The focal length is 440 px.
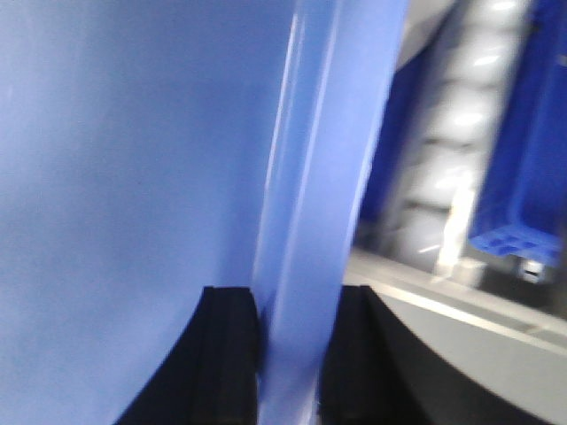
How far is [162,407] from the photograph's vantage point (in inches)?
2.69

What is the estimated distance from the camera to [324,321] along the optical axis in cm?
9.5

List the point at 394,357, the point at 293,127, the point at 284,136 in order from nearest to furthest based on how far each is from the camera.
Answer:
the point at 394,357 → the point at 293,127 → the point at 284,136

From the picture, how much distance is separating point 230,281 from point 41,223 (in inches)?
3.02

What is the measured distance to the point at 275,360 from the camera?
0.320ft

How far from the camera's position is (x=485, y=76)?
26.6cm

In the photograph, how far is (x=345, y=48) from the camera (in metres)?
0.09

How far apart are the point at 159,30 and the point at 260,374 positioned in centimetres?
13.5

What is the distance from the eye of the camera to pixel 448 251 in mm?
259

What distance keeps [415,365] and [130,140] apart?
0.453 ft

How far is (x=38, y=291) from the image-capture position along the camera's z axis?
0.17 metres

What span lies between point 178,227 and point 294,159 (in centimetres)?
8.7

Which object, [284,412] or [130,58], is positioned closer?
[284,412]

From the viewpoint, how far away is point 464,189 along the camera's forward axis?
0.846ft

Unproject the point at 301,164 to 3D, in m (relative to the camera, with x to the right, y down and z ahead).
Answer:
(0.004, -0.007, 0.096)

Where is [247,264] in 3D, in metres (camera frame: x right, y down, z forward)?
(-0.014, 0.027, 0.174)

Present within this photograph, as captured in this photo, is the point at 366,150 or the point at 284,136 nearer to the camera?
the point at 366,150

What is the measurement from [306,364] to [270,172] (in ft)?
0.29

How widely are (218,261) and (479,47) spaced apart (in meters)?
0.21

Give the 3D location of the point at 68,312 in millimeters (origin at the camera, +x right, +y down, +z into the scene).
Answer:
(-83, 45, 173)

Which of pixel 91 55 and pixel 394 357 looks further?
pixel 91 55

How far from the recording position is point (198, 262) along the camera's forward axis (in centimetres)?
17.6

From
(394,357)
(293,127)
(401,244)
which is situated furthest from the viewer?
(401,244)
